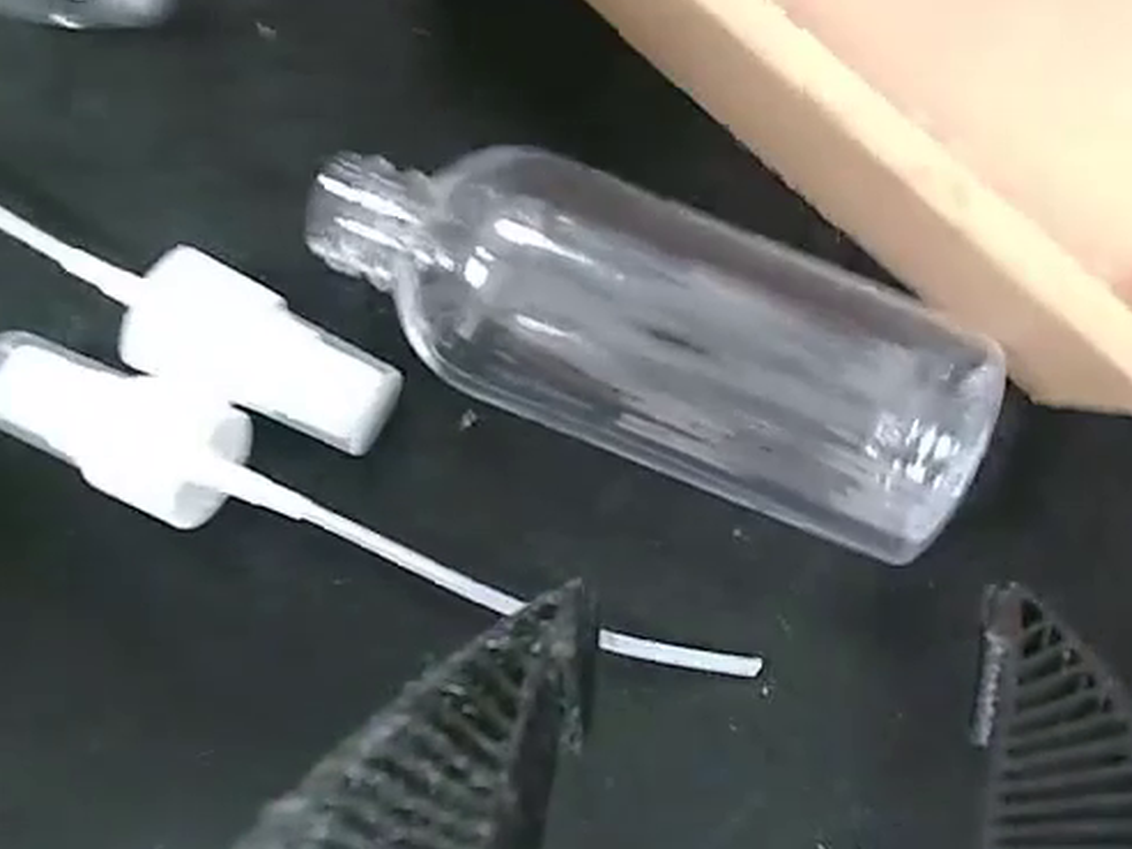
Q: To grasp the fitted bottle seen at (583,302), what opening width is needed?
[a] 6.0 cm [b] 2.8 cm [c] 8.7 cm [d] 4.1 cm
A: d
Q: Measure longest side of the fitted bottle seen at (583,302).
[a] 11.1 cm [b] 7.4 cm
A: a
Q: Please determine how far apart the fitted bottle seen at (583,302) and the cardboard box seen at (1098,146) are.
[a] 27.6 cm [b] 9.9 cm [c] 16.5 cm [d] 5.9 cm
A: b
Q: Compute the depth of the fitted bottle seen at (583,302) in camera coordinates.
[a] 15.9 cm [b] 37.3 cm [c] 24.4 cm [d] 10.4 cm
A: a
